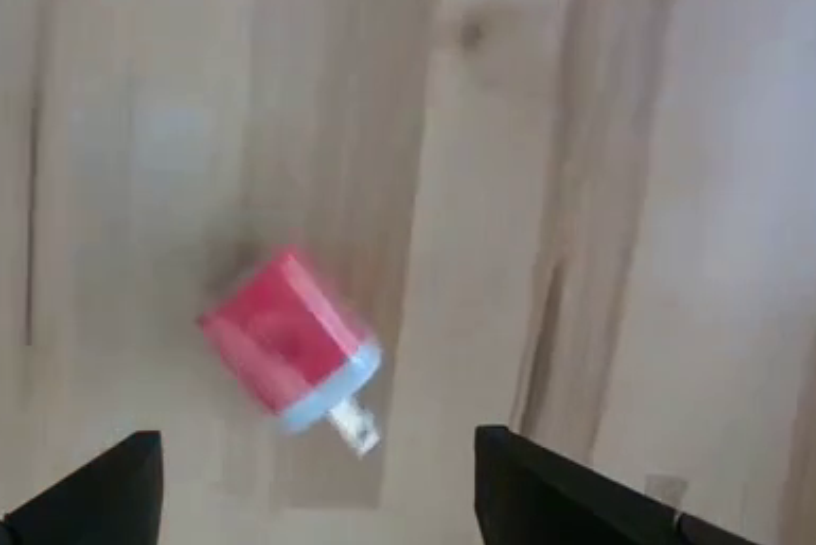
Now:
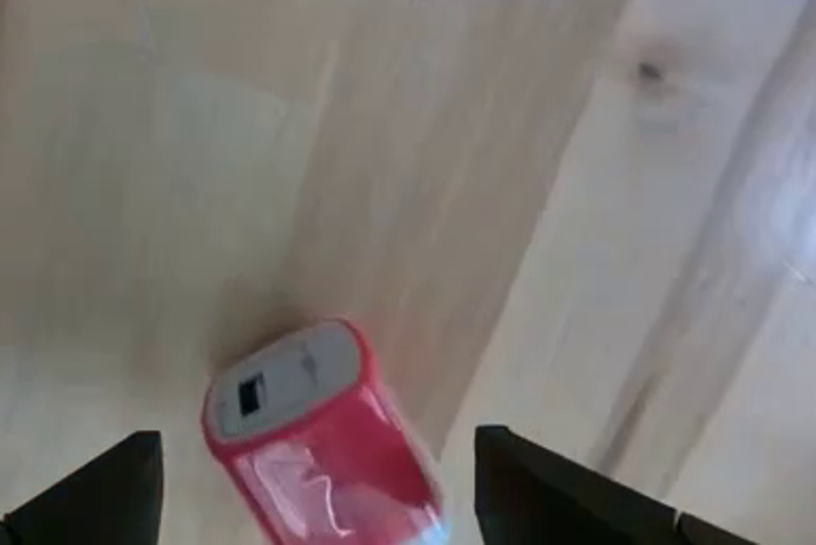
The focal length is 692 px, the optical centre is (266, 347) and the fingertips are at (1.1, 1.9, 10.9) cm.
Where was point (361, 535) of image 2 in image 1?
[304, 366]
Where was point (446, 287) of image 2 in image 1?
[366, 213]
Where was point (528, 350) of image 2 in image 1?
[445, 255]
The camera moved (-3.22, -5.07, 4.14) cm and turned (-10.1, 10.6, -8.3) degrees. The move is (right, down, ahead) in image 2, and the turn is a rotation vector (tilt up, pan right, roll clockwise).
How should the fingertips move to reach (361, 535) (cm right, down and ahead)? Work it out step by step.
Match in image 1: (304, 366)
Lens distortion: small
Corrected for the turn = (304, 366) rotated by (10.1, -10.6, 8.3) degrees = (181, 239)
Parallax in y = 239 - 535 = -296 px
Pixels from centre = 239 - 347 = -108 px
Depth = (focal length × move down - pixels from centre × move ahead) / parallax = (692 × (-5.07) - (-108) × 4.14) / (-296) = (-3508.44 - (-447.12)) / (-296) = -3061.32 / (-296) = 10.3 cm
Right of the camera = (x - centre x) × depth / focal length = (361 - 266) × 10.3 / 692 = 1.4 cm
Down from the camera = (y - centre y) × depth / focal length = (535 - 347) × 10.3 / 692 = 2.8 cm
From the fingertips = (right, down, depth) - fingertips = (1.4, 2.8, 10.3) - (1.1, 1.9, 10.9) = (0.3, 0.9, -0.6) cm
If I closed now, would that point be between the fingertips? yes
